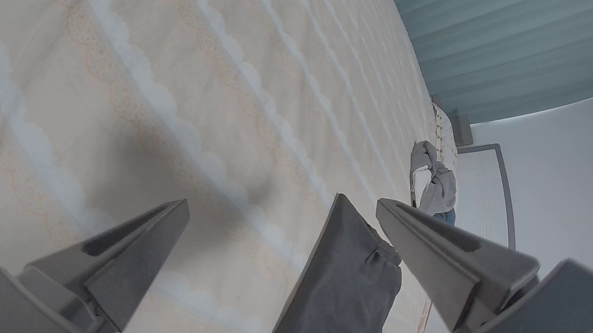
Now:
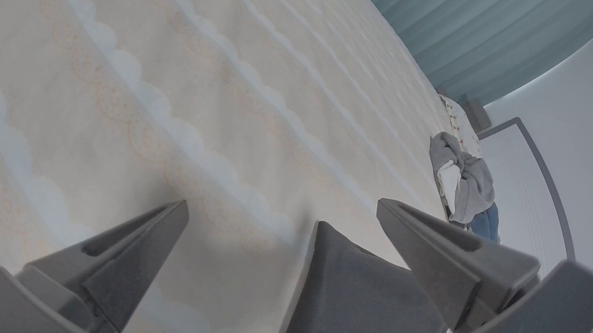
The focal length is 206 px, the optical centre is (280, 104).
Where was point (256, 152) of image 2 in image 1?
[315, 139]
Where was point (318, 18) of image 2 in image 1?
[355, 31]
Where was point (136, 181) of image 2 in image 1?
[261, 153]
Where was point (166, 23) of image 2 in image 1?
[270, 39]
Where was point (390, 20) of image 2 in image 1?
[404, 23]
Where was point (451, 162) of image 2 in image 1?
[426, 167]
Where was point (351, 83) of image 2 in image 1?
[368, 92]
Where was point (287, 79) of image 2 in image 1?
[333, 88]
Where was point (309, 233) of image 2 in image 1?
[333, 193]
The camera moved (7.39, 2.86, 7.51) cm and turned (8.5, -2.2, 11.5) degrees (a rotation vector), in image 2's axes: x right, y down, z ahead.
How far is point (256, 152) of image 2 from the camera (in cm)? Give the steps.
Same point in image 1: (315, 139)
Lens distortion: small
Corrected for the turn = (315, 139) rotated by (-8.5, 2.2, -11.5) degrees = (334, 163)
Parallax in x = 334 - 256 = 78 px
Pixels from centre = 334 - 280 = 54 px
Depth = (focal length × move right - pixels from centre × move ahead) / parallax = (206 × 7.39 - 54 × 7.51) / 78 = (1522.34 - 405.54) / 78 = 1116.8 / 78 = 14.3 cm
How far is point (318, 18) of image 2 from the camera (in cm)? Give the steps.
Same point in image 1: (355, 31)
Lens distortion: small
Corrected for the turn = (355, 31) rotated by (-8.5, 2.2, -11.5) degrees = (348, 49)
Parallax in y = 49 - 18 = 31 px
Pixels from centre = 49 - 104 = -55 px
Depth = (focal length × move down - pixels from centre × move ahead) / parallax = (206 × 2.86 - (-55) × 7.51) / 31 = (589.16 - (-413.05)) / 31 = 1002.21 / 31 = 32.3 cm
